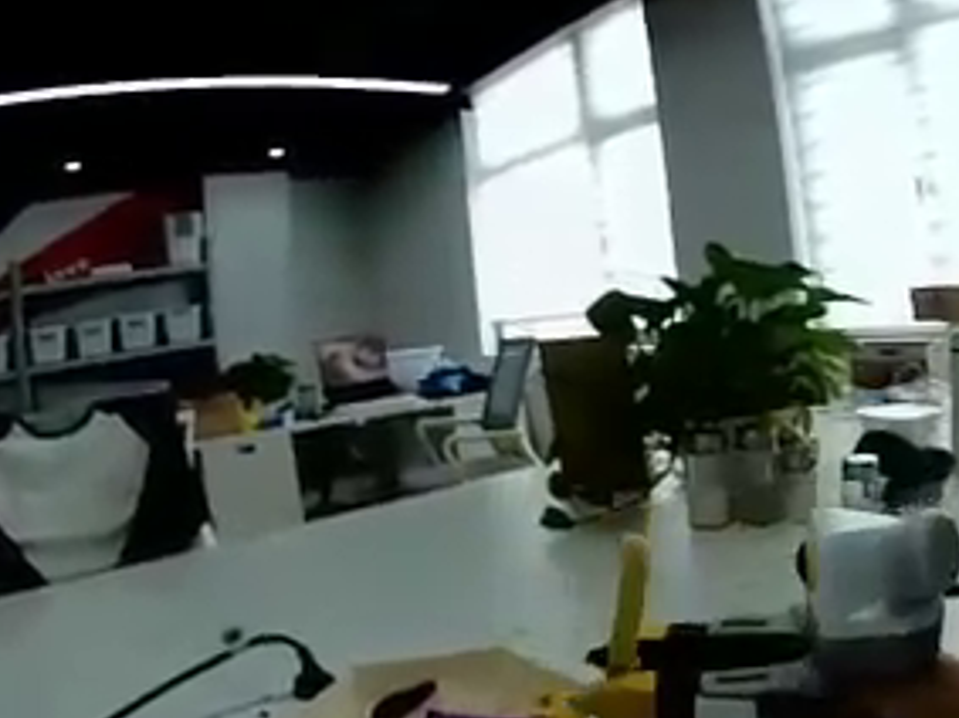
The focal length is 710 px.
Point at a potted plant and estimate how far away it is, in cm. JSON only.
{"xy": [733, 357], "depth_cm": 91.6}
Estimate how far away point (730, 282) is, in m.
0.947
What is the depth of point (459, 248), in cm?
429.6
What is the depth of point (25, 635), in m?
0.653
